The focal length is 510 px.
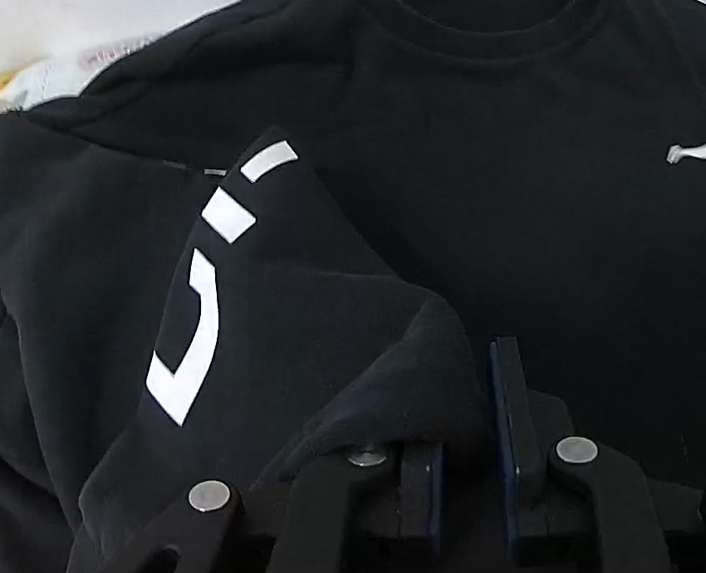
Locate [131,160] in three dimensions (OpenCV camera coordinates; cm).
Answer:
(-12.2, -6.2, 25.2)

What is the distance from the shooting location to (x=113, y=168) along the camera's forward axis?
0.803 feet

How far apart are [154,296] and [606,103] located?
265 mm

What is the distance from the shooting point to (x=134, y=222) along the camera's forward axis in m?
0.23

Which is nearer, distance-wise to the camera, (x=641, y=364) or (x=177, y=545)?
(x=177, y=545)

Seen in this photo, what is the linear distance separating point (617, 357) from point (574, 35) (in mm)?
196

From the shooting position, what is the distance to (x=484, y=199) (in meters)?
0.24

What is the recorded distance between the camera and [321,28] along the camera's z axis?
25.6 centimetres

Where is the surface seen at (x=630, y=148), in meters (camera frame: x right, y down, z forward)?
(0.152, -0.075, 0.246)

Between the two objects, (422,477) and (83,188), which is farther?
(83,188)

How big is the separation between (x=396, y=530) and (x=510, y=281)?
6.40 inches

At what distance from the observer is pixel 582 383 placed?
0.19 metres

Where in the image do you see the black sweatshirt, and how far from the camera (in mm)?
(557, 227), 227 mm

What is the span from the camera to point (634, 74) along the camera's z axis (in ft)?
0.83

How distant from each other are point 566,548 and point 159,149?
27.1 cm

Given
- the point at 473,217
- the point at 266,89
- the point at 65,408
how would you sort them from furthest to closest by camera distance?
the point at 266,89 > the point at 473,217 > the point at 65,408

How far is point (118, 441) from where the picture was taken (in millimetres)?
172

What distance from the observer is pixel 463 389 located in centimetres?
9.6
